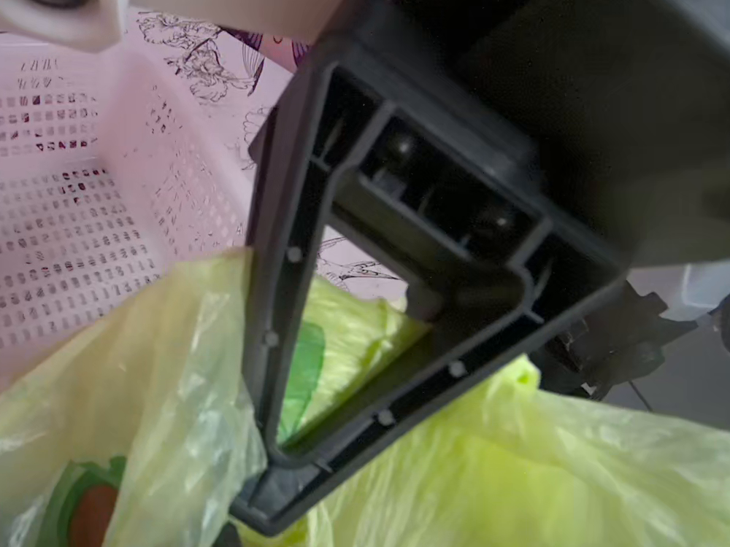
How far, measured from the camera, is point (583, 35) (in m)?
0.08

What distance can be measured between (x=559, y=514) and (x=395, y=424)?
4.7 centimetres

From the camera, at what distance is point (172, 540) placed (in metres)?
0.07

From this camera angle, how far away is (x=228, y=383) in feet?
0.27

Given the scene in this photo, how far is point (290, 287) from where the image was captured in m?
0.09

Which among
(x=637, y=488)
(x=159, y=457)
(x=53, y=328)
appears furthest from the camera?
(x=53, y=328)

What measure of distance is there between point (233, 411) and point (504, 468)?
0.222 feet

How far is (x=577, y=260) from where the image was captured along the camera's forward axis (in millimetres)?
102

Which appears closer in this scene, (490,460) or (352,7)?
(352,7)

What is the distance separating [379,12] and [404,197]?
3.0 centimetres

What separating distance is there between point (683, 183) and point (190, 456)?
0.08 meters

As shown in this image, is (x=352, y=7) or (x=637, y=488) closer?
(x=352, y=7)

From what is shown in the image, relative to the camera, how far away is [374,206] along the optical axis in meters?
0.10

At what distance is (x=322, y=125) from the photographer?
90mm

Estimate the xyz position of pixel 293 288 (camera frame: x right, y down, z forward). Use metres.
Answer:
(-0.013, 0.003, 0.090)

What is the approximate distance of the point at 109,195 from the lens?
1.366 feet

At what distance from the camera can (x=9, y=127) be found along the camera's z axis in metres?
0.36

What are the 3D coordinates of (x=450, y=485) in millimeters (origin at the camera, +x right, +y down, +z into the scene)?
(17, 45, 122)

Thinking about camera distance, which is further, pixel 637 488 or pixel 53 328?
pixel 53 328

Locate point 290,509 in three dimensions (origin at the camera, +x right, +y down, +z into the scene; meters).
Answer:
(-0.014, 0.041, 0.092)

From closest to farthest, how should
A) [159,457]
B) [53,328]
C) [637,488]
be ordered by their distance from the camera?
[159,457] < [637,488] < [53,328]

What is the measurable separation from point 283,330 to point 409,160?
36 millimetres
